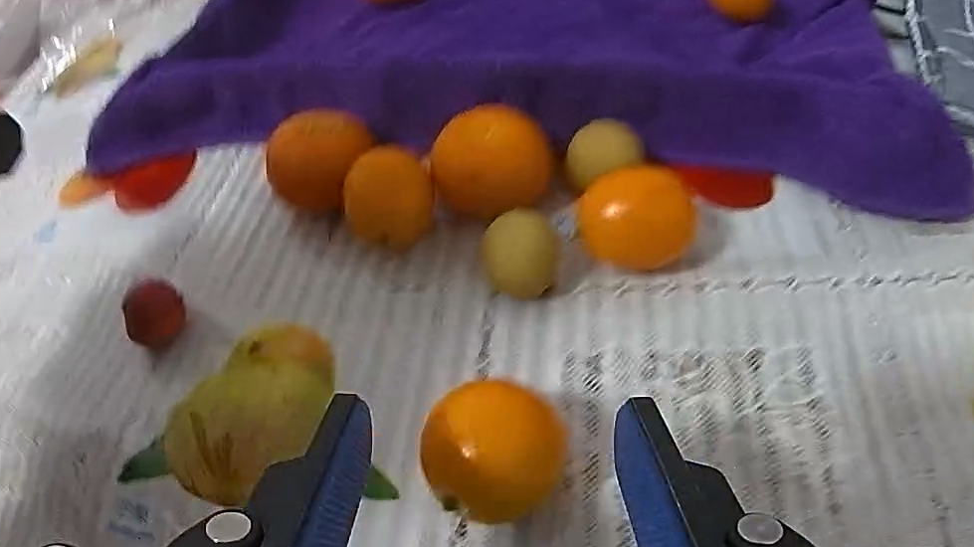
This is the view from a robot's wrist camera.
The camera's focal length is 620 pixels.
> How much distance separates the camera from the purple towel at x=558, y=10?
around 30.1cm
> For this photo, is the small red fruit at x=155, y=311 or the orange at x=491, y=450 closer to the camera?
the orange
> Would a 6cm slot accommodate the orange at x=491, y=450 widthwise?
yes
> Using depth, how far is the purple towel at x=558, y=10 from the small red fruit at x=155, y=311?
around 23.9cm
